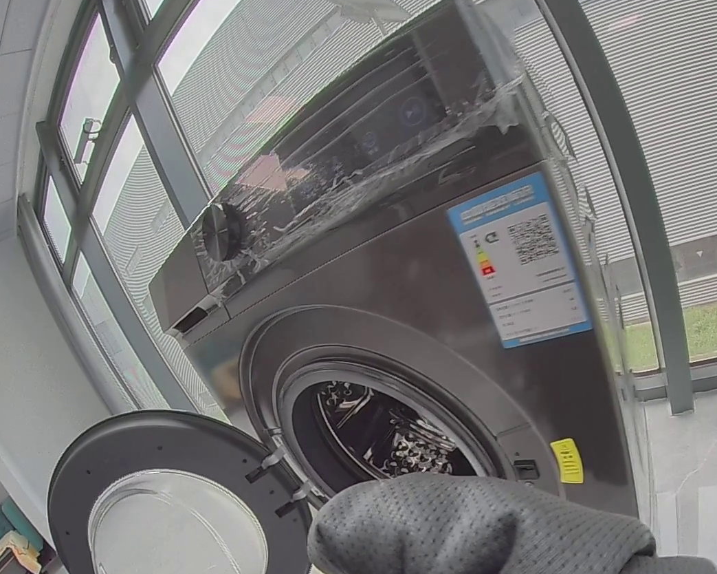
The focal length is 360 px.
In this picture, how far from the camera is the spot at pixel x=704, y=109?
Options: 103 inches | 62 inches | 23 inches | 38 inches
23 inches

How far does the camera sit from the spot at pixel x=674, y=359?
Options: 26 inches | 7 inches | 3 inches | 13 inches
26 inches

Is the spot at pixel x=590, y=107 or is the spot at pixel x=371, y=116 the farther one from the camera?
Options: the spot at pixel x=590, y=107 | the spot at pixel x=371, y=116
the spot at pixel x=590, y=107

Along the viewing direction, how far away is the spot at pixel x=457, y=144?
Options: 8 inches | 4 inches
8 inches

In this picture, how far from the camera is the spot at pixel x=171, y=300?
Options: 20 inches | 10 inches
20 inches

Could you work out the distance between the spot at pixel x=590, y=107 and the spot at pixel x=704, y=109?
Options: 13 inches | 48 inches | 25 inches | 93 inches
13 inches

what depth is the spot at pixel x=306, y=399 at
Options: 31 inches | 20 inches | 12 inches
20 inches

